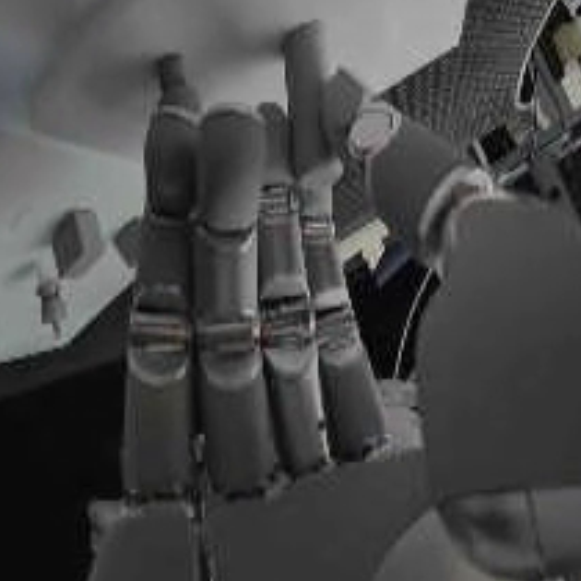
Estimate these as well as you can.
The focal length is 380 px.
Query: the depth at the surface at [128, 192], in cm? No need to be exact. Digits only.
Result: 17
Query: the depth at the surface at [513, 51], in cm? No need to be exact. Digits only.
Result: 25
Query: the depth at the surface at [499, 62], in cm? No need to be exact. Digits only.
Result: 26
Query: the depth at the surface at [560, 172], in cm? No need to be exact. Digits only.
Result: 93
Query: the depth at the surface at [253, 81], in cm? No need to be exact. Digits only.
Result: 14
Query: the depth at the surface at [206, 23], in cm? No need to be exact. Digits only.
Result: 10
